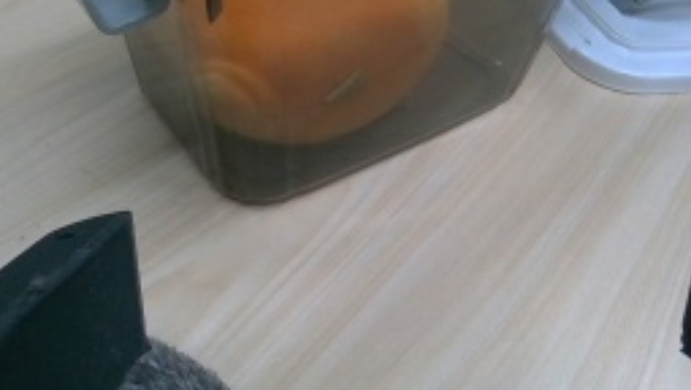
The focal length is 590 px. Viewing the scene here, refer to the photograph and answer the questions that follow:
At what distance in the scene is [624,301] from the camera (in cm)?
25.1

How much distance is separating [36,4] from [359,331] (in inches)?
11.92

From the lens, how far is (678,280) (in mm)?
260

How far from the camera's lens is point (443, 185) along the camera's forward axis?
11.44 inches

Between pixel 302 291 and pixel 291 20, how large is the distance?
108 millimetres

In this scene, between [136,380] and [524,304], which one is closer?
[136,380]

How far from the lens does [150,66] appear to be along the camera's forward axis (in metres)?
0.277

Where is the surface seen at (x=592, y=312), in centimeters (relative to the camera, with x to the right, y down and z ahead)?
(10.4, 5.0, 24.5)

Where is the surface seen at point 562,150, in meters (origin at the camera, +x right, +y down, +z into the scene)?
(0.117, -0.024, 0.315)

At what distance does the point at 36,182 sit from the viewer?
27.4 cm

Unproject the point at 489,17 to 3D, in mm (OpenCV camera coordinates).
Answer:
(66, -81, 267)

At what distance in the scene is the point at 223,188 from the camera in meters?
0.267

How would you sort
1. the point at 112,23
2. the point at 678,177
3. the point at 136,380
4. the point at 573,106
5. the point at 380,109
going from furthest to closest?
1. the point at 573,106
2. the point at 678,177
3. the point at 380,109
4. the point at 112,23
5. the point at 136,380

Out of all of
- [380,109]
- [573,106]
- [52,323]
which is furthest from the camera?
[573,106]

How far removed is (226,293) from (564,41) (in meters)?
0.269

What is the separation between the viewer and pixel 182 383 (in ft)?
0.541

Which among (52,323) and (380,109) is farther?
(380,109)

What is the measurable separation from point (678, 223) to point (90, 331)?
288 millimetres

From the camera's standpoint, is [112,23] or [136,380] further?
[112,23]

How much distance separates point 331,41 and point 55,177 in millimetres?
150

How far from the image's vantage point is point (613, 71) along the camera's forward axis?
351mm

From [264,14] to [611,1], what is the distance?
0.312 meters

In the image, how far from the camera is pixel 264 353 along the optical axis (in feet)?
0.733
